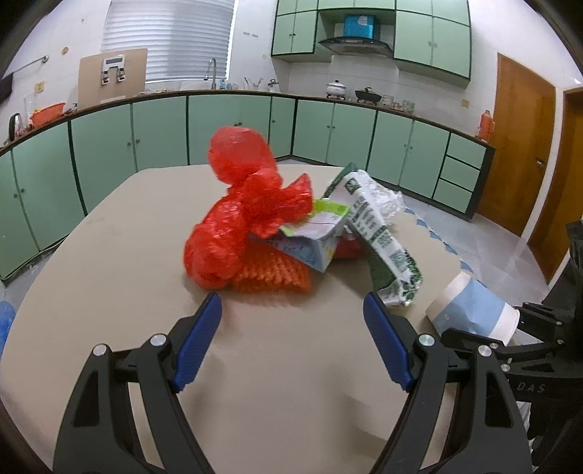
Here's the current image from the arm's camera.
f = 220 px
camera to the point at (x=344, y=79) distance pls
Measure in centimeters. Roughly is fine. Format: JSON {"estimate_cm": 223}
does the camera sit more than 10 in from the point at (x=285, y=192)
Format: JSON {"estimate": false}
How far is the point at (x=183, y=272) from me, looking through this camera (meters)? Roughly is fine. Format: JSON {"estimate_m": 0.19}
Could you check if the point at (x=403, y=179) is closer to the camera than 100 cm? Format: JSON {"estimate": false}
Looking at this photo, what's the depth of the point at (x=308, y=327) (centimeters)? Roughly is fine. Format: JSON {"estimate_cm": 16}
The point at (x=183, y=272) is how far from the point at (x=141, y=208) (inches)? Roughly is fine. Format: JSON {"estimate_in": 7}
